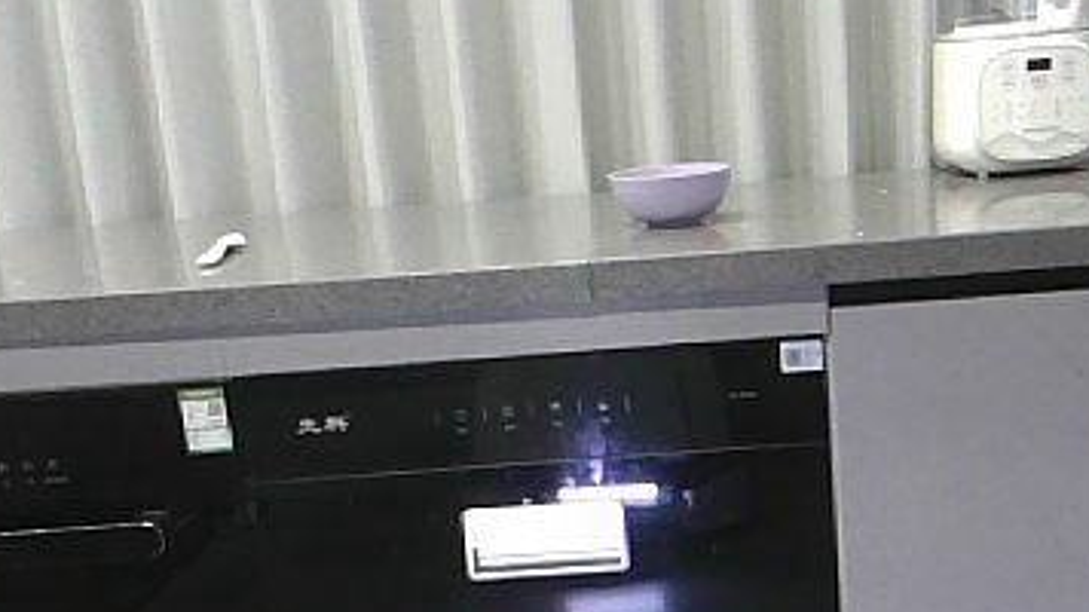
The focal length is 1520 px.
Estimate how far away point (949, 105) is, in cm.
186.6
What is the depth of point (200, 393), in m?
1.474
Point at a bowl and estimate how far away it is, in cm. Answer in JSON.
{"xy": [668, 197], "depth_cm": 158.6}
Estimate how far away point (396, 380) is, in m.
1.474
